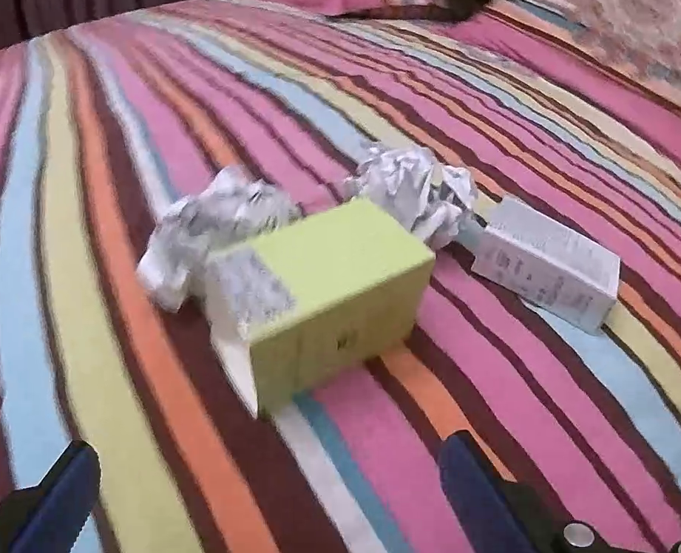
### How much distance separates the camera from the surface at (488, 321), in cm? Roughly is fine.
23 centimetres from the camera.

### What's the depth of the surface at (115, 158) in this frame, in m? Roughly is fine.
Roughly 0.33 metres.

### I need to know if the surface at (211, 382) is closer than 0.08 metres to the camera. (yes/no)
No.

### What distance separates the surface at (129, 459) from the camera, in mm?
It's about 159 millimetres away.

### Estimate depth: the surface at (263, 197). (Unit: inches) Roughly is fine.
It's about 8 inches away.

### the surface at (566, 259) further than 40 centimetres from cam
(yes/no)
No.

